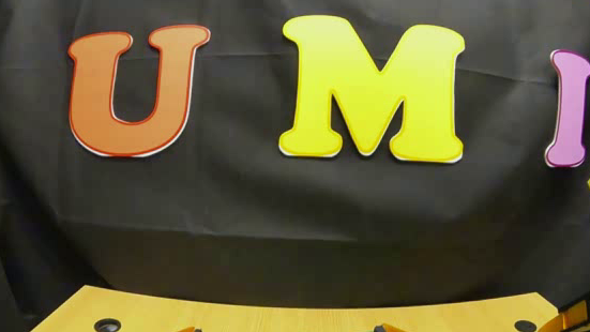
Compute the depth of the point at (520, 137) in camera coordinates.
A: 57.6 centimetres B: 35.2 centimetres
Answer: A
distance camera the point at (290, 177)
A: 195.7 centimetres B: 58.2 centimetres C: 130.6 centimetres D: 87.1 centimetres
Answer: B
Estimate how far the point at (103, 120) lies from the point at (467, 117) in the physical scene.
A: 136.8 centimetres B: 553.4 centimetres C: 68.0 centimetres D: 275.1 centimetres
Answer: C
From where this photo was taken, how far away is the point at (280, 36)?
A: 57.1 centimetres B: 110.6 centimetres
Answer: A
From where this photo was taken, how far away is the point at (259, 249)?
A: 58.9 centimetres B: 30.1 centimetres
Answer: A
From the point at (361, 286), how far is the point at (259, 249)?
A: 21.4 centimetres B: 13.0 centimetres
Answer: A
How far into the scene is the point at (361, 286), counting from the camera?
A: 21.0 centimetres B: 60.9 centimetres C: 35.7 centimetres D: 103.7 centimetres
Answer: B
